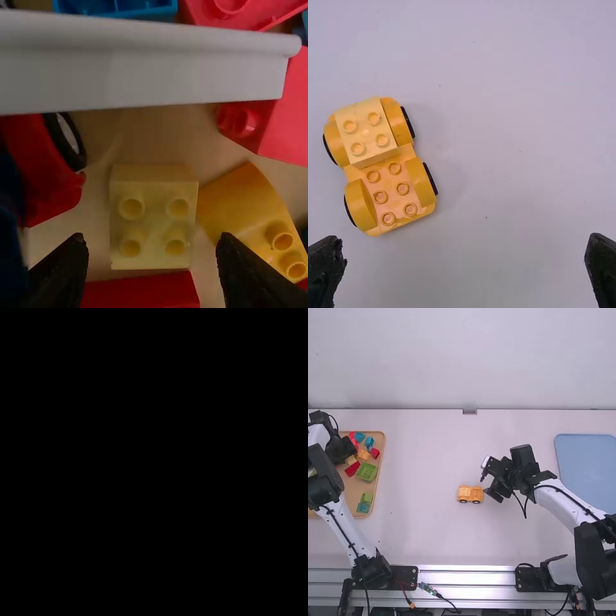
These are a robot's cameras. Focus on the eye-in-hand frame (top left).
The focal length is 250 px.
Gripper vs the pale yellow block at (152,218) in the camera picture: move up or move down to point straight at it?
up
